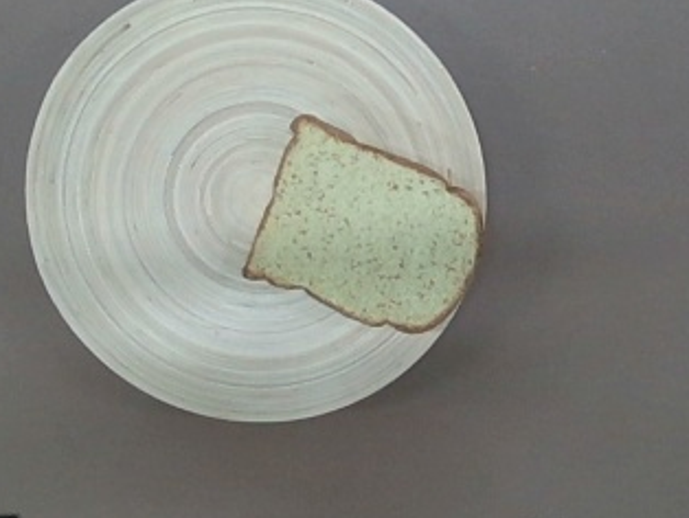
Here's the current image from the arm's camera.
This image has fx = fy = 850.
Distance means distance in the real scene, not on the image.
measured distance pixel (286, 1) to pixel (266, 178) = 11.9 cm
real distance pixel (510, 426) to pixel (431, 350) = 8.3 cm
pixel (178, 209) / pixel (295, 49) distance = 13.4 cm
pixel (266, 178) camera depth = 57.2 cm
camera depth of pixel (295, 49) = 53.8 cm
lens-to-pixel (341, 66) distance = 54.1 cm
pixel (178, 209) z-depth = 57.5 cm
